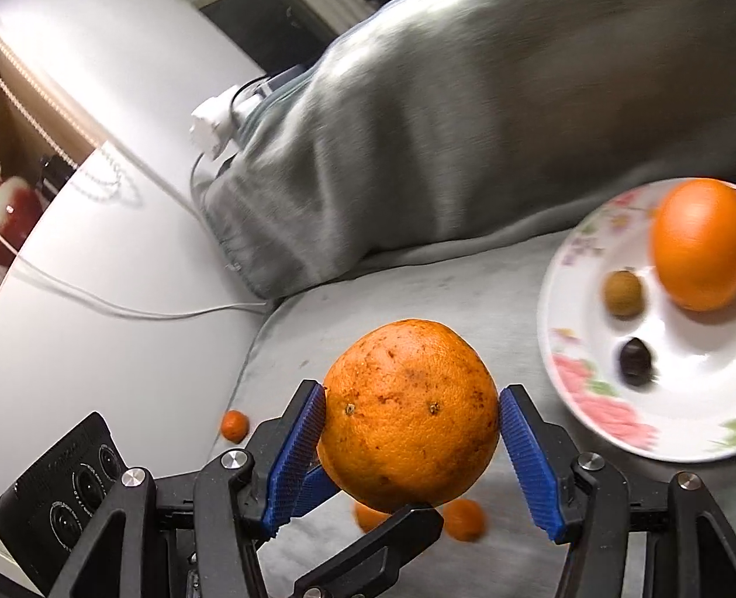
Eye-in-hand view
Is the brownish fruit at [624, 293] less than 40 centimetres out from the lens? Yes or no?
Yes.
Is the flowered plate at [686, 443] less than 7 centimetres out from the lens? Yes or no?
No.
Is the dark fruit at [635, 360] less than 30 centimetres out from the lens? Yes or no?
Yes.
